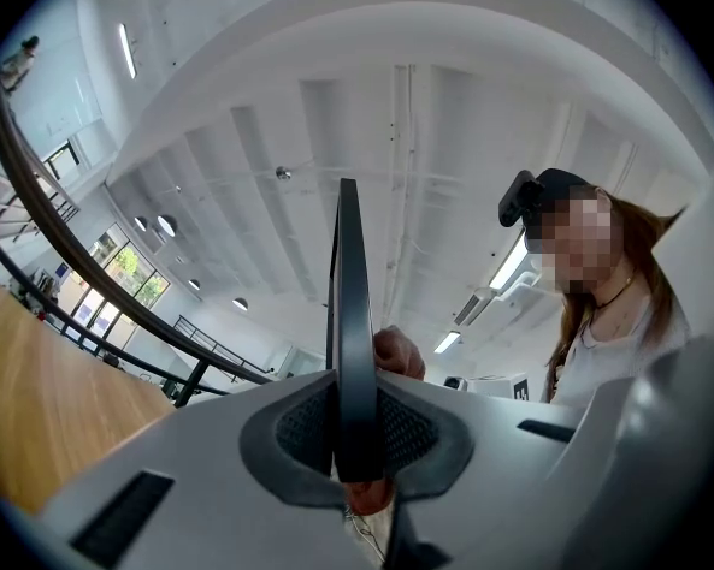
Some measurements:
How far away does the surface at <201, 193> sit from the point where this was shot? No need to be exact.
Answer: ~3.8 meters
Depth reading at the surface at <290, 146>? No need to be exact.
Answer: ~2.6 meters
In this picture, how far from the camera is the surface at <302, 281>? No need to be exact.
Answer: ~5.5 meters
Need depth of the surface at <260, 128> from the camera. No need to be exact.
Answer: ~2.4 meters
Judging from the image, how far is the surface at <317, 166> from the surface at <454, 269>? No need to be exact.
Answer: ~3.1 meters
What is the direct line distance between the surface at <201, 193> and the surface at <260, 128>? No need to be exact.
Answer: ~3.0 meters
